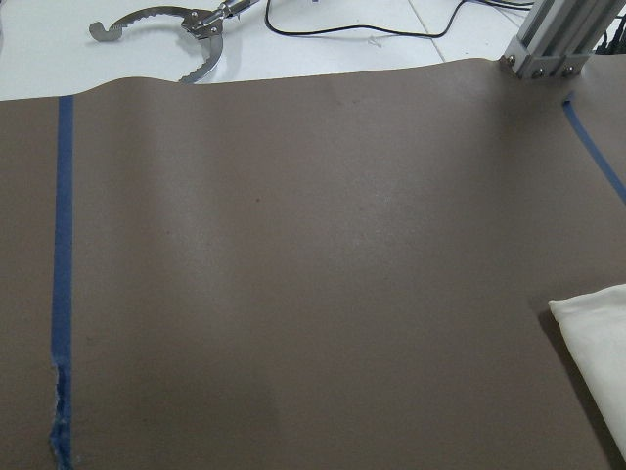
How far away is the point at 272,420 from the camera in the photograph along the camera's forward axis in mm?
237

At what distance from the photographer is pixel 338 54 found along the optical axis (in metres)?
0.565

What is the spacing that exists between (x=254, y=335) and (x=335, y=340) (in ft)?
0.151

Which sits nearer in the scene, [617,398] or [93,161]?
[617,398]

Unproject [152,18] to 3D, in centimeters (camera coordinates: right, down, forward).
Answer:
(-19.5, -26.5, 54.9)

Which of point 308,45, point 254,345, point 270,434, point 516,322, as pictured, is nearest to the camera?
point 270,434

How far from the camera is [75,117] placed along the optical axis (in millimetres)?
326

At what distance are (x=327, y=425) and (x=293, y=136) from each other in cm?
20.4

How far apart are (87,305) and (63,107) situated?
6.34 inches

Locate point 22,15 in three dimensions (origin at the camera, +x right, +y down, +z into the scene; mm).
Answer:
(-341, -261, 530)

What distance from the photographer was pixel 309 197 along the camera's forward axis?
0.315 metres

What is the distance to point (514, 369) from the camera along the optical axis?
0.872 ft

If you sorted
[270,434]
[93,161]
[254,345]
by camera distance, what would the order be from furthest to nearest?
[93,161], [254,345], [270,434]

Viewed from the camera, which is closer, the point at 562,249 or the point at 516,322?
the point at 516,322

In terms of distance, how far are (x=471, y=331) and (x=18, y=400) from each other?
250 mm

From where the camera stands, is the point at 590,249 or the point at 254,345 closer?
the point at 254,345

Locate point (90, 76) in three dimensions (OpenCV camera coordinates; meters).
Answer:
(-0.241, -0.174, 0.491)

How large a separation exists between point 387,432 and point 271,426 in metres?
0.061

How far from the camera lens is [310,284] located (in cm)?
28.0

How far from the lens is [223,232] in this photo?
0.292 metres

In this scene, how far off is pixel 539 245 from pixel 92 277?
0.953 feet

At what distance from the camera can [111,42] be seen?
0.522m

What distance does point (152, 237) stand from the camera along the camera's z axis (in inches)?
11.19
